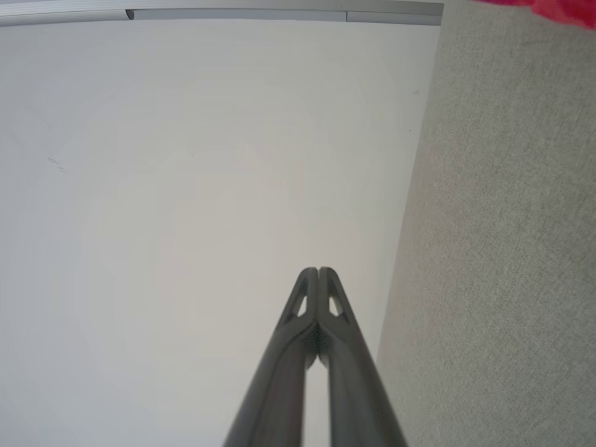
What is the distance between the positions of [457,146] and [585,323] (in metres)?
0.167

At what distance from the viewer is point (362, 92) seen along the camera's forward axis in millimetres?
520

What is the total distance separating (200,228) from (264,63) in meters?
0.319

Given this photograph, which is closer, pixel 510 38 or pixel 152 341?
pixel 510 38

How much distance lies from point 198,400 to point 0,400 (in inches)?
18.70

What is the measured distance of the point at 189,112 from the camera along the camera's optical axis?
0.548 metres

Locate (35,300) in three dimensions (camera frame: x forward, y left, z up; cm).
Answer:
(63.8, 54.6, -15.9)

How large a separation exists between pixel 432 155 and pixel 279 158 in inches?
11.81

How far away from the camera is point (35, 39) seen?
0.505 metres

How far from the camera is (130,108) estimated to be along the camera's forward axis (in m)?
0.547

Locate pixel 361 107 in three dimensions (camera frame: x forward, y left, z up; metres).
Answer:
(0.525, -0.110, 0.202)

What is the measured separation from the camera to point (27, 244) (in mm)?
612

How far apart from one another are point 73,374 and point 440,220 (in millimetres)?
835

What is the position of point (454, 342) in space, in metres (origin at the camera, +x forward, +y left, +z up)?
(0.252, -0.134, -0.103)

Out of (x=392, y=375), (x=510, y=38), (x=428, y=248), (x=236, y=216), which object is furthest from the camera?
(x=236, y=216)

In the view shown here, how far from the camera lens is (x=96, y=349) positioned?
0.670 meters

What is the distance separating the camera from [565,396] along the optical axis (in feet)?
0.466

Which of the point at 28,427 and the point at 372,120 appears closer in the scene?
the point at 372,120

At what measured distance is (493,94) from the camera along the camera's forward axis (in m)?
0.202

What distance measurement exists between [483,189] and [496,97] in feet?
0.211

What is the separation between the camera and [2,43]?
0.506m

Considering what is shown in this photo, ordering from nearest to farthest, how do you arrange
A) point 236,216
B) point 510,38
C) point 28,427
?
point 510,38, point 236,216, point 28,427

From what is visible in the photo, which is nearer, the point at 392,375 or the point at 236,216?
the point at 392,375
